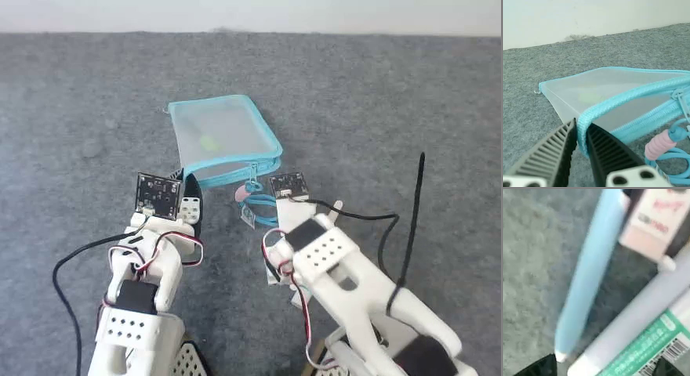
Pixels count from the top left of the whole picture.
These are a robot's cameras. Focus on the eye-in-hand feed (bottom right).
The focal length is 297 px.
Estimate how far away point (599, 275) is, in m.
0.12
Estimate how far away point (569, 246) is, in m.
0.12
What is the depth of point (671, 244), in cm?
12.1
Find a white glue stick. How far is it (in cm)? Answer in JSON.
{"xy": [643, 358], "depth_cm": 13.8}
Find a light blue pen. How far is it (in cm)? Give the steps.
Pixel: (597, 252)
Endpoints: (580, 253), (607, 262)
Apparent size = sqrt((607 - 580)**2 + (262 - 253)**2) = 28 px
Actual size ~ 1.1 cm
Depth = focal length * actual size / apparent size = 297 * 1.1 / 28 = 11.7 cm
